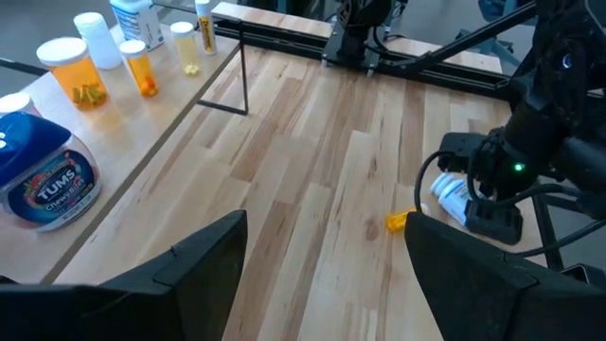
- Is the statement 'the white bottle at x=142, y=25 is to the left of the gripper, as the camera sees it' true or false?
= true
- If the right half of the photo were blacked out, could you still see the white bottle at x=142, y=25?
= yes
